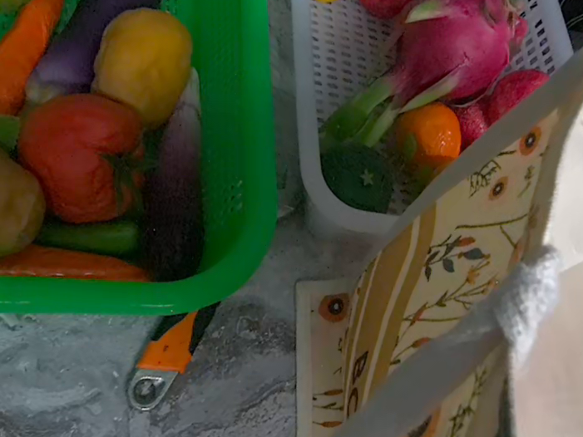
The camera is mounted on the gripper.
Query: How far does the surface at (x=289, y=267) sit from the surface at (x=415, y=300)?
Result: 18.6cm
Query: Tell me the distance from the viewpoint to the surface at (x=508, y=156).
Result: 21.5cm
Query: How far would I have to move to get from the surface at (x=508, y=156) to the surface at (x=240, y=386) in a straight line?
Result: 24.6cm
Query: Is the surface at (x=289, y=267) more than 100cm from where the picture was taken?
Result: No
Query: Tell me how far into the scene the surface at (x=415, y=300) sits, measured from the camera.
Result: 25.6cm
